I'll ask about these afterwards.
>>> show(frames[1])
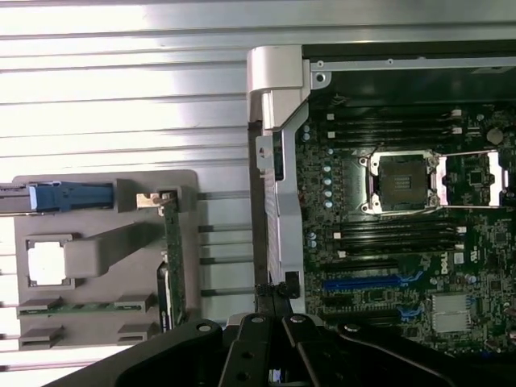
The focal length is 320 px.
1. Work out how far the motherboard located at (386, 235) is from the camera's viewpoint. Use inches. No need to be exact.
About 15 inches.
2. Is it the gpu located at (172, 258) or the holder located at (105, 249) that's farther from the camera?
The gpu.
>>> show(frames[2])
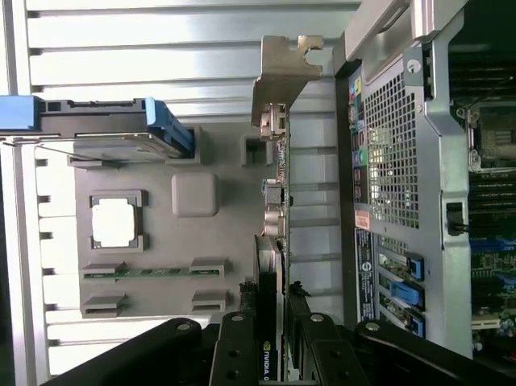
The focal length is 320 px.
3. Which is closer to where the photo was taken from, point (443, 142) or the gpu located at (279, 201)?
The gpu located at (279, 201).
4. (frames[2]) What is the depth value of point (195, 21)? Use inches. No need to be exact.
About 14 inches.
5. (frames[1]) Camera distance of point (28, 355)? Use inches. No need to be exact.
About 15 inches.
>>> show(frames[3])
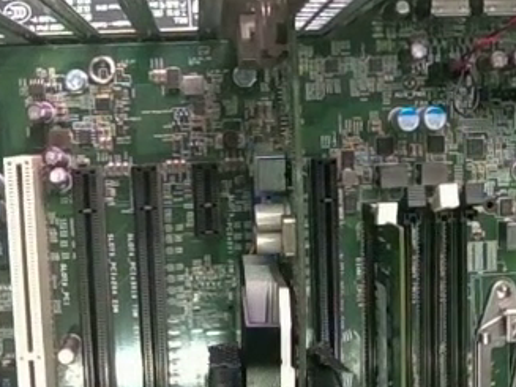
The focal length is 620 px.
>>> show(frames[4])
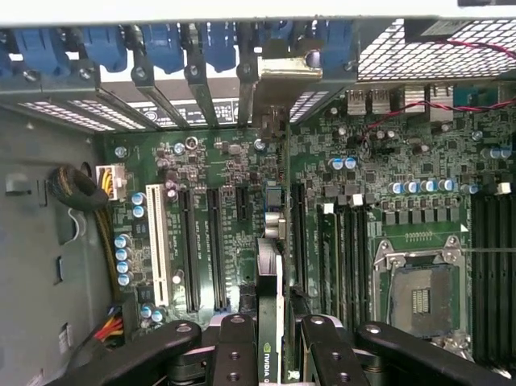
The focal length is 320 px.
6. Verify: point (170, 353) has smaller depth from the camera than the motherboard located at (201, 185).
Yes.
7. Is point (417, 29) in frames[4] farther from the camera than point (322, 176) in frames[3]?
No.
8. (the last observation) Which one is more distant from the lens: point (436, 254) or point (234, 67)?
Point (436, 254).
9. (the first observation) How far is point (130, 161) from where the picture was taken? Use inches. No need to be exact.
About 15 inches.
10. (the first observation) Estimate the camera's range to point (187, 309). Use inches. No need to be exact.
About 15 inches.
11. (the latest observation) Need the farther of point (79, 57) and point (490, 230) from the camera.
Point (490, 230).
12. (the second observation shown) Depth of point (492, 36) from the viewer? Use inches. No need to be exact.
About 12 inches.
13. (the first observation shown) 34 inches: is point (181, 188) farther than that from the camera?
No.
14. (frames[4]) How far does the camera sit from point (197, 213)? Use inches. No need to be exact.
About 9 inches.
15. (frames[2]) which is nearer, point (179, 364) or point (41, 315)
Point (179, 364).
